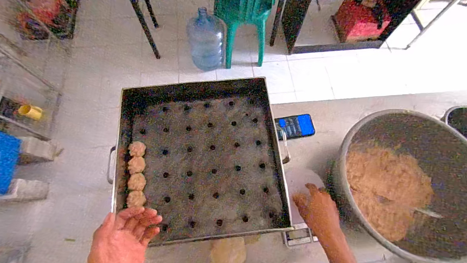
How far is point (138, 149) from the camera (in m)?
0.593
